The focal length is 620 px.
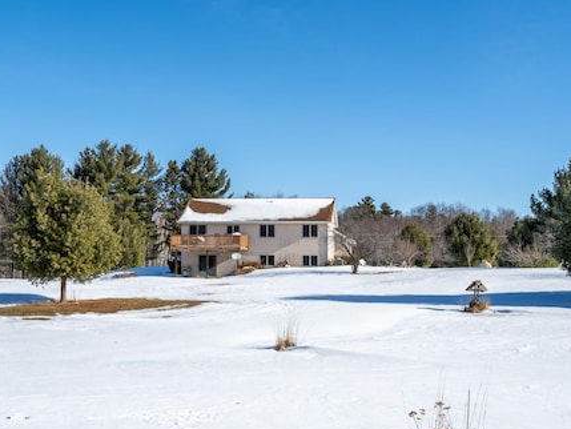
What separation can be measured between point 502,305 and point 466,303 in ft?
4.86

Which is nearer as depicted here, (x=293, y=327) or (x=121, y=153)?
(x=293, y=327)

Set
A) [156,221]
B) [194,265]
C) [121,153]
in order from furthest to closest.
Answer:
[156,221]
[121,153]
[194,265]

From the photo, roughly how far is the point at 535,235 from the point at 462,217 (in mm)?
6633

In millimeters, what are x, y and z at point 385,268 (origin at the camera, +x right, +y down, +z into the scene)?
(7247, 3934, 46096)

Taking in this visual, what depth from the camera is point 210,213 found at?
5201cm

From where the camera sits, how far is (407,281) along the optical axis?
3462 cm

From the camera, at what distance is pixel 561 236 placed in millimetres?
23635

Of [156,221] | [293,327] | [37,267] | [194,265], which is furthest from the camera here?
[156,221]

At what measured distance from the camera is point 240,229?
1999 inches

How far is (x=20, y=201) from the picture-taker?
53838 mm

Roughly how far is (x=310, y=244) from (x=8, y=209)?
2757cm

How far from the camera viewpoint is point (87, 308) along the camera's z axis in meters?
24.1

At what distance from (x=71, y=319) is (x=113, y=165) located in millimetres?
38394

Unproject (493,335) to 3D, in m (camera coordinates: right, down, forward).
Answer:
(5.19, 3.02, 16.05)

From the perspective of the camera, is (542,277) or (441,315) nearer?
(441,315)

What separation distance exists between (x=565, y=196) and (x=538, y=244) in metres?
30.1

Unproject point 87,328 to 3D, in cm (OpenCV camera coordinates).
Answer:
(-588, 338, 1814)

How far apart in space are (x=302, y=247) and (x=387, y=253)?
10865 millimetres

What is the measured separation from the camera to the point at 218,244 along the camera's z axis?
48.3 metres

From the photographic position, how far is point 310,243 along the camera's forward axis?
5033cm

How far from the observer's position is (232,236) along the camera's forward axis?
4831 centimetres

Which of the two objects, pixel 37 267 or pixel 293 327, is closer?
pixel 293 327
